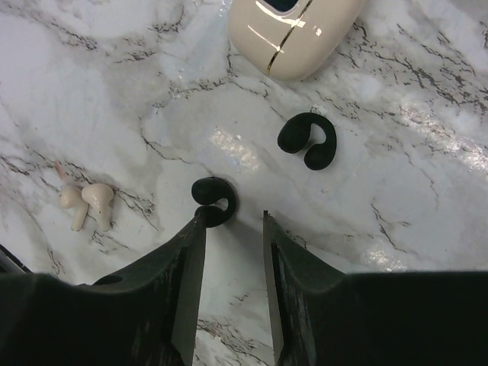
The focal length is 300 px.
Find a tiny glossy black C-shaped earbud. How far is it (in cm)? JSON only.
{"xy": [209, 190], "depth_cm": 15.1}
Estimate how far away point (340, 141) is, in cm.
13.7
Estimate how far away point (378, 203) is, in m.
0.14
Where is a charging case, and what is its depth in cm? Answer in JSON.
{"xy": [287, 37], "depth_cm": 11.1}
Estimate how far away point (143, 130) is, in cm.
16.5
